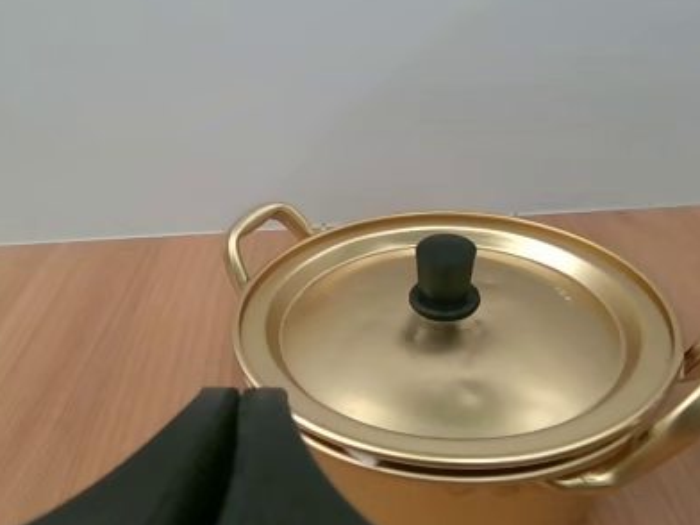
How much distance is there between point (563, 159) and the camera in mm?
485

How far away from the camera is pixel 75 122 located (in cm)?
46.1

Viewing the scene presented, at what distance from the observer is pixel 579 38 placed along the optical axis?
0.442 meters

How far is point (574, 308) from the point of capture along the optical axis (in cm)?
28.1

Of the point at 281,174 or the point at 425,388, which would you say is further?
the point at 281,174

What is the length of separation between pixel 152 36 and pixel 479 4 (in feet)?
0.677

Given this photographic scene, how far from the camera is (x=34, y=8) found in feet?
1.378

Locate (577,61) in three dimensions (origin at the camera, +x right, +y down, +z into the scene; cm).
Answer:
(14.6, -13.0, 45.0)

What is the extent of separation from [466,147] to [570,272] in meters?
0.194

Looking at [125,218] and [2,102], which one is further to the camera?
[125,218]

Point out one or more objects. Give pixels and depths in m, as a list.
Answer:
- gold pot [483,502]: 0.224 m
- black knob [445,277]: 0.260 m

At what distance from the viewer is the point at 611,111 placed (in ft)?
1.536

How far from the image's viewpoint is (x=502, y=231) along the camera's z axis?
329 millimetres

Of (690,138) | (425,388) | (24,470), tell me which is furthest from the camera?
(690,138)

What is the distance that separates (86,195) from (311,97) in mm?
178

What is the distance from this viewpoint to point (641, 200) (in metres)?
0.503

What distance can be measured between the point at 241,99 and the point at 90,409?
222 mm

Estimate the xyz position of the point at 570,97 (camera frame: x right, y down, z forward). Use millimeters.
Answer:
(145, -110, 462)
